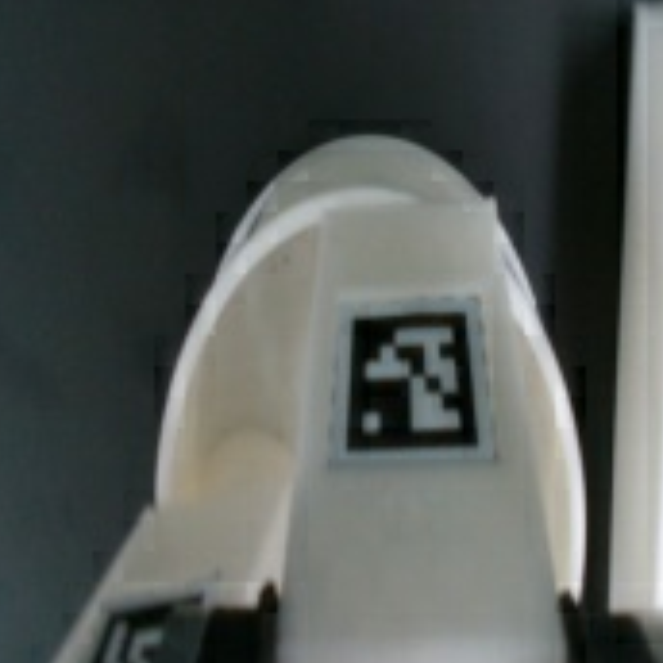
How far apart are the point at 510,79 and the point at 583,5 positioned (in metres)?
0.02

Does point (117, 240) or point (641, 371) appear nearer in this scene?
point (641, 371)

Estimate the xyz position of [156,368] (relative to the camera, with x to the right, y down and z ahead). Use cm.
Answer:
(-4.9, 0.6, 17.4)

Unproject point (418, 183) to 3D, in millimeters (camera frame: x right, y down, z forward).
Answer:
(21, -21, 148)

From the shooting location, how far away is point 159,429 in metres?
0.18

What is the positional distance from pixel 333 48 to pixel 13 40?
0.08 meters

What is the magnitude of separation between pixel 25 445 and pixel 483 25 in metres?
0.14

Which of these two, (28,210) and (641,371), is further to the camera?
(28,210)

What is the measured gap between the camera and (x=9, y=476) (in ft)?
0.61

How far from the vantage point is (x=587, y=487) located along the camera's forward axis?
0.17 meters

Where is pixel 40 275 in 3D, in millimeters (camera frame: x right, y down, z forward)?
(-78, -8, 171)

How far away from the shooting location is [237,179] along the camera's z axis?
160mm

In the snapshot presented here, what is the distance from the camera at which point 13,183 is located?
166 mm

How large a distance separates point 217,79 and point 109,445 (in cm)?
7.0

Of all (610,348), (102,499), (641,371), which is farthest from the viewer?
(102,499)

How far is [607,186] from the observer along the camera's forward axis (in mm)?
150

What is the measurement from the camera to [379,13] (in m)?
0.15

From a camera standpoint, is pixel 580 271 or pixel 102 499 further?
pixel 102 499

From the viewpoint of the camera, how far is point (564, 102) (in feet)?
0.48

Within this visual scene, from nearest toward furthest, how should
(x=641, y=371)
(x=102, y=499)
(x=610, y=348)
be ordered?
(x=641, y=371)
(x=610, y=348)
(x=102, y=499)

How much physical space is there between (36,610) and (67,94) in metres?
0.09

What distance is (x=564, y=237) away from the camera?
6.06 inches

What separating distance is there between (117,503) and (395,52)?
10.9 cm
